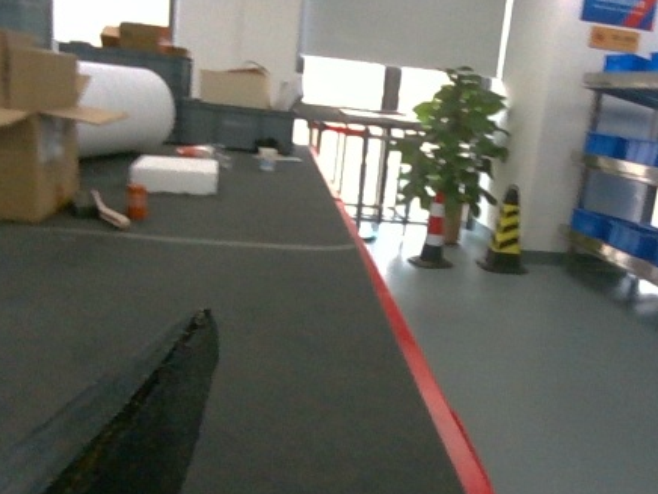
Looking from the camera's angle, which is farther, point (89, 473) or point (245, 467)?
point (245, 467)

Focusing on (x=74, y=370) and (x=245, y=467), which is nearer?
(x=245, y=467)

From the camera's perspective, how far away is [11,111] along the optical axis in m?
1.350

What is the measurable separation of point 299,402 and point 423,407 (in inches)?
6.18

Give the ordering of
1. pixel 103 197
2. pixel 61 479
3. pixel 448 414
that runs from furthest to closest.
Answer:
pixel 103 197 → pixel 448 414 → pixel 61 479

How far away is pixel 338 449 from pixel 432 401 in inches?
6.74

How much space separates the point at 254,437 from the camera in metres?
0.683

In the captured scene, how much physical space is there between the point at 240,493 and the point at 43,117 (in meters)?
1.158

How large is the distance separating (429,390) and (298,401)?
0.177 m

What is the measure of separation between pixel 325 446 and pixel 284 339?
11.23 inches

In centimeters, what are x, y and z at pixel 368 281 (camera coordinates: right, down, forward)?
(8.5, 7.1, 124.2)

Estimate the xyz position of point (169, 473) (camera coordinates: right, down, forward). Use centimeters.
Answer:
(-2.2, 3.2, 8.9)

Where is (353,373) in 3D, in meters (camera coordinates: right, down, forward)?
(0.037, 0.176, 0.846)

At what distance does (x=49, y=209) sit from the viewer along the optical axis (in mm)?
1538

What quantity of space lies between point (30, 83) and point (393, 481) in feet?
3.995

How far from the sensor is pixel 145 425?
8.0 centimetres

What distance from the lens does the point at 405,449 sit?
0.676m

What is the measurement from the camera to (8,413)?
2.275ft

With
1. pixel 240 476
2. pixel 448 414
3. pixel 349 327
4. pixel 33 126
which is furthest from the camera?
pixel 33 126

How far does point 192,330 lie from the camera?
0.095m

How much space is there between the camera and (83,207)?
155.0 centimetres

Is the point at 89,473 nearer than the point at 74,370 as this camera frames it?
Yes

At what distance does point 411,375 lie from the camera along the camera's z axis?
0.853 metres
